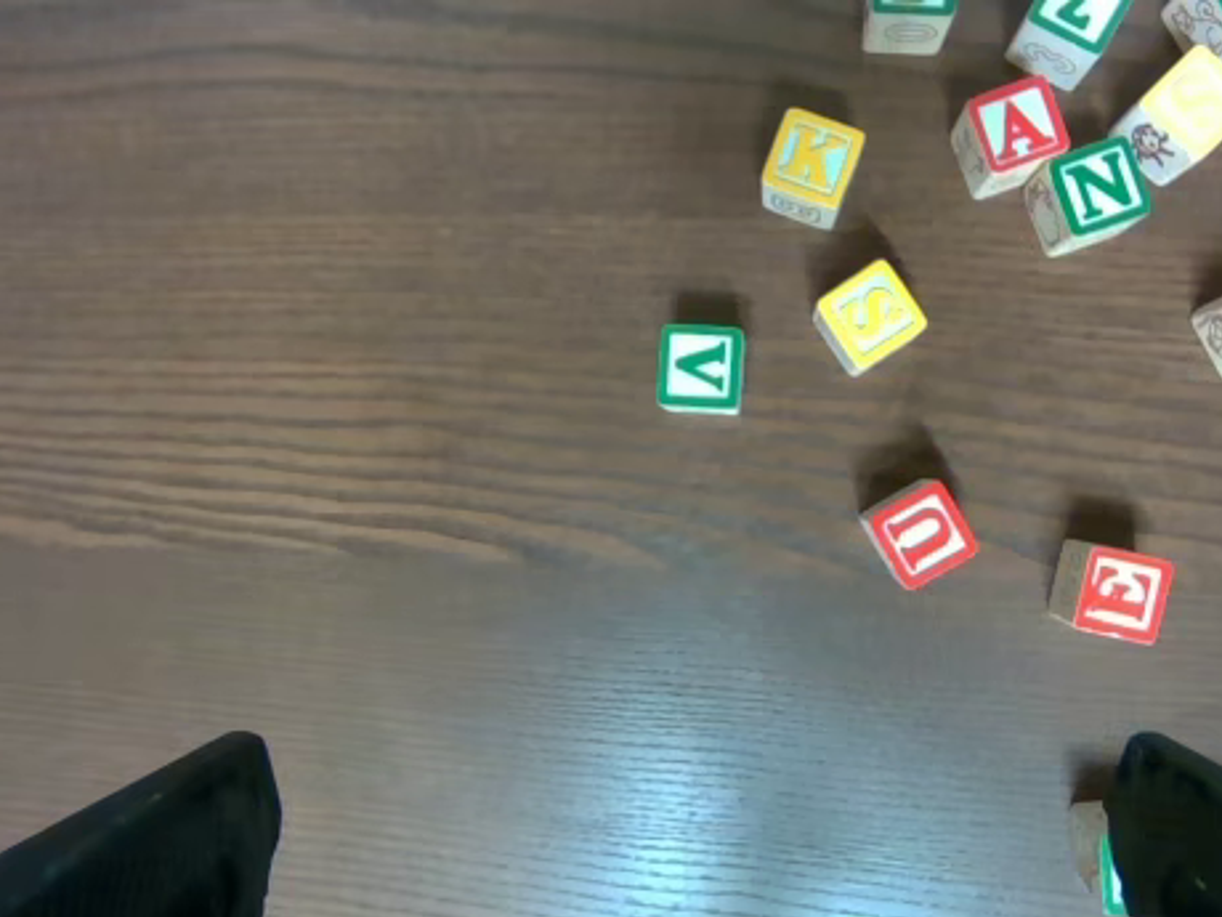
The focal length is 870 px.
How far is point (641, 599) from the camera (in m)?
0.35
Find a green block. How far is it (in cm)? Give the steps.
Location: (705, 349)
Edges: (702, 325), (702, 413)
Size in the image = 413 - 325 = 88 px
True size ≈ 3.2 cm
Distance from the camera = focal length × true size / size in the image = 870 × 3.2 / 88 = 31.6 cm
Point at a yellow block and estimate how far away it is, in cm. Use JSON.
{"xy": [1199, 102], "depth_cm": 30.0}
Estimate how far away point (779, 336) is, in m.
0.35
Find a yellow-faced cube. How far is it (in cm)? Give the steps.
Location: (870, 317)
Edges: (828, 345), (908, 291)
Size in the image = √((908 - 828)² + (345 - 291)²) = 97 px
True size ≈ 3.4 cm
Distance from the camera = focal length × true size / size in the image = 870 × 3.4 / 97 = 30.5 cm
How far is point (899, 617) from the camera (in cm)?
34.2
